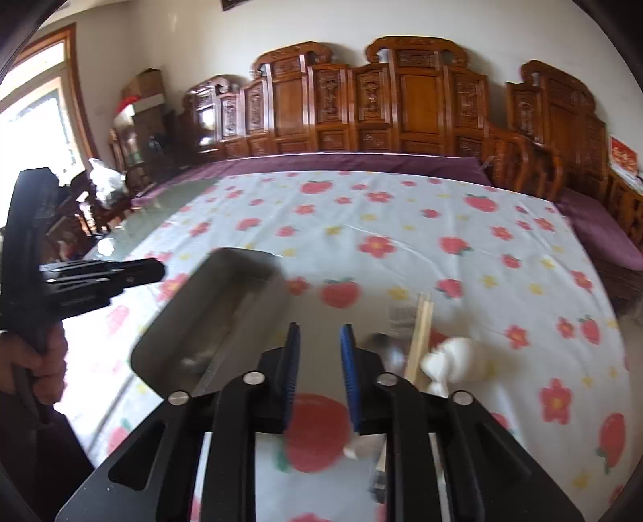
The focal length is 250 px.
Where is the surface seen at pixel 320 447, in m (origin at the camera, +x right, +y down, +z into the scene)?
(0.000, 0.153, 0.176)

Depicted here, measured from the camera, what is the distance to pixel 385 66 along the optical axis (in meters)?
0.870

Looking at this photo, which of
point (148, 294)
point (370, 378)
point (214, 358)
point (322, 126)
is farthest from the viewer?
point (322, 126)

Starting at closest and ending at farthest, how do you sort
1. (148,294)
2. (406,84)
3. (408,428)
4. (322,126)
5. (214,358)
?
(408,428) → (214,358) → (148,294) → (406,84) → (322,126)

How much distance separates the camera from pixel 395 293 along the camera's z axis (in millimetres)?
295

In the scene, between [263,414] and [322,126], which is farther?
[322,126]

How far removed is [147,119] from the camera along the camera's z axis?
130.3 cm

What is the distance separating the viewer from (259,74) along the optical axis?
3.624 feet

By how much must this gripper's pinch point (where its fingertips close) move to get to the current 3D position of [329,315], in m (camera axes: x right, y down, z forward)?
(0.010, 0.015, 0.157)

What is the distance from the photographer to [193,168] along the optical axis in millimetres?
1525

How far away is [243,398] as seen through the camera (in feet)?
0.216

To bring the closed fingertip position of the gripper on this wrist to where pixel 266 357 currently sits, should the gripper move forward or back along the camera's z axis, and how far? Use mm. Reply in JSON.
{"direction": "back", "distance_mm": 37}

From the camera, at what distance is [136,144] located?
4.267 feet

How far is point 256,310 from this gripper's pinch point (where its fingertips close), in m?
0.128

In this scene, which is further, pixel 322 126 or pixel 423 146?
pixel 322 126

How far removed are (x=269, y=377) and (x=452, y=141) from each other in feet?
4.126

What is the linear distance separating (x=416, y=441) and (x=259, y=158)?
1.473 metres

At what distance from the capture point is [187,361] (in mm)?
257

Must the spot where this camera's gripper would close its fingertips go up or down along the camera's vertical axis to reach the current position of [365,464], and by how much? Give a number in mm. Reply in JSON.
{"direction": "down", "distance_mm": 126}

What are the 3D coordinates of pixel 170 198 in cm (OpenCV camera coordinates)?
(-54.3, -26.5, 75.2)

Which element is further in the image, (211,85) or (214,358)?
(211,85)

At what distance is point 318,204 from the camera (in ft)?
1.630

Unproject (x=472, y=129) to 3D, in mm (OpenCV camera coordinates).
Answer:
(715, -666, 861)

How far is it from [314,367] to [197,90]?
1.966 metres

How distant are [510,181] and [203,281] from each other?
2.918ft

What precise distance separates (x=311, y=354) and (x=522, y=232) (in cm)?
43.4
